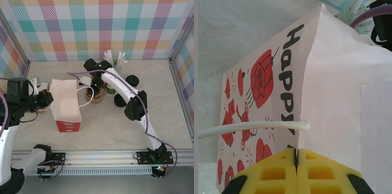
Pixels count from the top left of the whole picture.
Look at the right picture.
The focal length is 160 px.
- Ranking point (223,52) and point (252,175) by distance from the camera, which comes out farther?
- Point (223,52)
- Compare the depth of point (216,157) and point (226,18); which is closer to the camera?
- Point (216,157)
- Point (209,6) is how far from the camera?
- 41.0 centimeters
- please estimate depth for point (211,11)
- 40.9 centimeters
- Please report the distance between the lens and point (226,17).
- 42.6 centimeters
